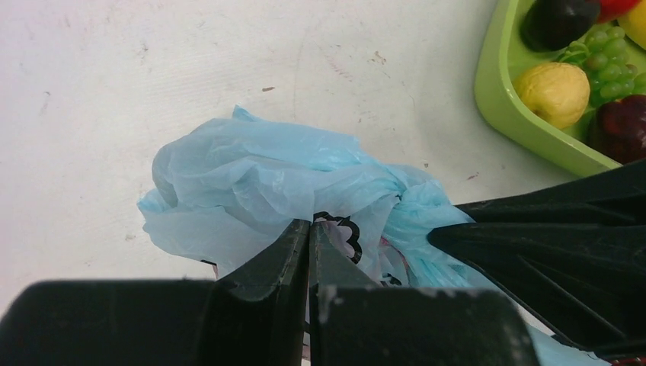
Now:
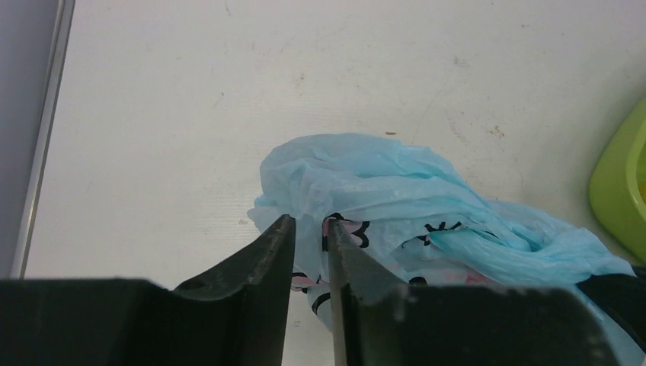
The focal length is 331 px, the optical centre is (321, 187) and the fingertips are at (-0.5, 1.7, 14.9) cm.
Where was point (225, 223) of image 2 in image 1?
[109, 246]
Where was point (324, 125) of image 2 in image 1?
[189, 99]
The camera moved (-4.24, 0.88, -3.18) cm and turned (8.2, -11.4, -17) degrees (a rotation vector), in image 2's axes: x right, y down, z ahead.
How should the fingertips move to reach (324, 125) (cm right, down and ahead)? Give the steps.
Same point in image 1: (189, 99)
Lens distortion: small
With the camera's turn undone = (189, 99) rotated by (-8.2, 11.4, 17) degrees = (284, 128)
Disparity in x = 284 - 324 = -40 px
Pixels from centre = 284 - 321 = -37 px
Depth = (focal length * move right - pixels from centre * move ahead) / disparity = (331 * (-4.24) - (-37) * (-3.18)) / (-40) = (-1403.44 - 117.66) / (-40) = -1521.1 / (-40) = 38.0 cm
Right of the camera = (x - centre x) * depth / focal length = (324 - 321) * 38.0 / 331 = 0.3 cm
Down from the camera = (y - centre y) * depth / focal length = (125 - 187) * 38.0 / 331 = -7.1 cm
From the fingertips = (right, down, depth) - fingertips = (0.3, -7.1, 38.0) - (-0.5, 1.7, 14.9) = (0.8, -8.8, 23.1) cm
Between the fingers? no
